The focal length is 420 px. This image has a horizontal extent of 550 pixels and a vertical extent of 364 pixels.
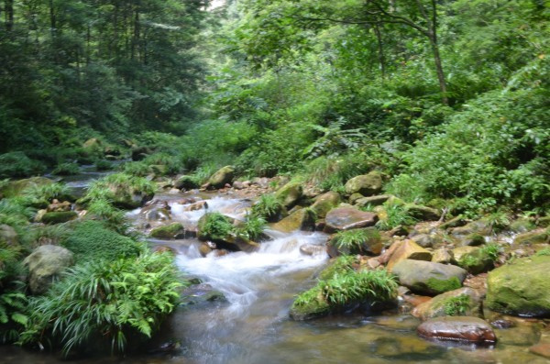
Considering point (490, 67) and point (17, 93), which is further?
point (17, 93)

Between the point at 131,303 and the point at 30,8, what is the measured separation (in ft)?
67.6

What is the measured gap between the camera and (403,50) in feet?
48.5

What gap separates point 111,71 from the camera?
79.0ft

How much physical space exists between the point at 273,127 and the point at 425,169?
8.22 m

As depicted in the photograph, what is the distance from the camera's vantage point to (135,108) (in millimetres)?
28828

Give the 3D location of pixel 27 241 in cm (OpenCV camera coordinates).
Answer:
(-356, 86, 606)

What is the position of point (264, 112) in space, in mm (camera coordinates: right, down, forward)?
(-415, -2744, 16625)

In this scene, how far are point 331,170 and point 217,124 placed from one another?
7.78 m

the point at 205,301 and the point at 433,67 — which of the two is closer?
the point at 205,301

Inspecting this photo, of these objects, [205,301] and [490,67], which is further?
[490,67]

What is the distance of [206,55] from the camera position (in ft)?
121

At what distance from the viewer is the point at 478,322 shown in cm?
463

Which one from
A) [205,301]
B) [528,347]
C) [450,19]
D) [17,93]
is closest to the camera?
[528,347]

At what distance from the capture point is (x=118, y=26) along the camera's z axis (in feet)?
92.5

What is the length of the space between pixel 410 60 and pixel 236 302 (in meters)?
11.4

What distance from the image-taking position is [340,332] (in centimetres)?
500

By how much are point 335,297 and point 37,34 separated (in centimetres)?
2028

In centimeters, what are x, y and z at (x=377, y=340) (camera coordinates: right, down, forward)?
(115, 178, 473)

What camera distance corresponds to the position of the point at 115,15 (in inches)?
1061

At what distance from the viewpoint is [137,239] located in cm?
736

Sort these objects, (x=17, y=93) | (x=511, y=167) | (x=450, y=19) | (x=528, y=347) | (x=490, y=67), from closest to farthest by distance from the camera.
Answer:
1. (x=528, y=347)
2. (x=511, y=167)
3. (x=490, y=67)
4. (x=450, y=19)
5. (x=17, y=93)

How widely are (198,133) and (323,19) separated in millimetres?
8021
